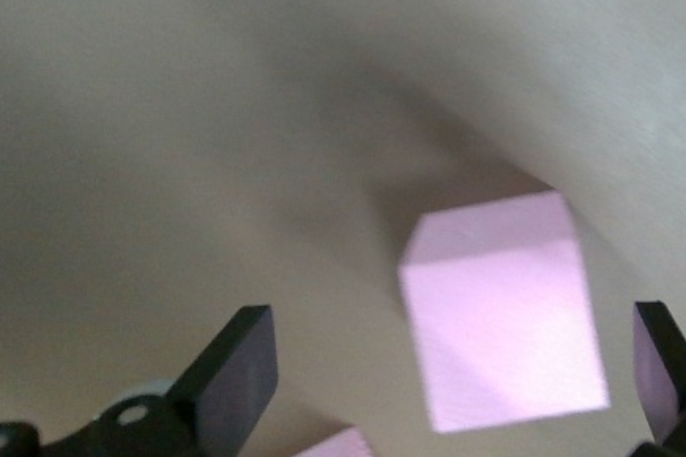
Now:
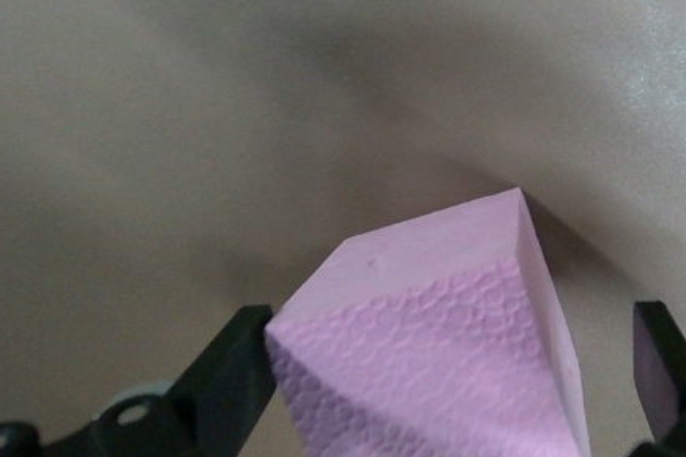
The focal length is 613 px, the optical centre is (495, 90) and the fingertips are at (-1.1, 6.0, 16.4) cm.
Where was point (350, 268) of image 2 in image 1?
[447, 237]
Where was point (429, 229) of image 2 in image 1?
[497, 216]
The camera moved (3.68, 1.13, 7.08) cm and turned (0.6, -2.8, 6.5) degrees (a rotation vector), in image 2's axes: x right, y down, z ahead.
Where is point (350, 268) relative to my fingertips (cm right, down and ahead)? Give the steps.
Same point in image 1: (447, 237)
Lens distortion: small
Without the rotation = (447, 237) rotated by (-0.6, 2.8, -6.5) degrees = (494, 246)
Shift in x = 494 − 350 = 144 px
Pixels from centre = 494 − 495 = -1 px
Depth = (focal length × move right − pixels from centre × move ahead) ÷ shift = (613 × 3.68 − (-1) × 7.08) ÷ 144 = (2255.84 − (-7.08)) ÷ 144 = 2262.92 ÷ 144 = 15.7 cm
Right of the camera = (x − centre x) × depth ÷ focal length = (350 − 495) × 15.7 ÷ 613 = -3.7 cm
Down from the camera = (y − centre y) × depth ÷ focal length = (268 − 90) × 15.7 ÷ 613 = 4.6 cm
From the fingertips = (right, down, depth) − fingertips = (-3.7, 4.6, 15.7) − (-1.1, 6.0, 16.4) = (-2.6, -1.4, -0.7) cm
Is that point where the fingertips would close? maybe
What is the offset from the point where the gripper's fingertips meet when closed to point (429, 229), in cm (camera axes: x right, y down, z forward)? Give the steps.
Same point in image 1: (497, 216)
Lens distortion: small
Without the rotation = (497, 216) rotated by (-0.6, 2.8, -6.5) degrees = (542, 220)
Shift in x = 542 − 429 = 113 px
Pixels from centre = 542 − 495 = 47 px
Depth = (focal length × move right − pixels from centre × move ahead) ÷ shift = (613 × 3.68 − 47 × 7.08) ÷ 113 = (2255.84 − 332.76) ÷ 113 = 1923.08 ÷ 113 = 17.0 cm
Right of the camera = (x − centre x) × depth ÷ focal length = (429 − 495) × 17.0 ÷ 613 = -1.8 cm
Down from the camera = (y − centre y) × depth ÷ focal length = (229 − 90) × 17.0 ÷ 613 = 3.9 cm
From the fingertips = (right, down, depth) − fingertips = (-1.8, 3.9, 17.0) − (-1.1, 6.0, 16.4) = (-0.7, -2.1, 0.6) cm
Is that point where the fingertips would close? no
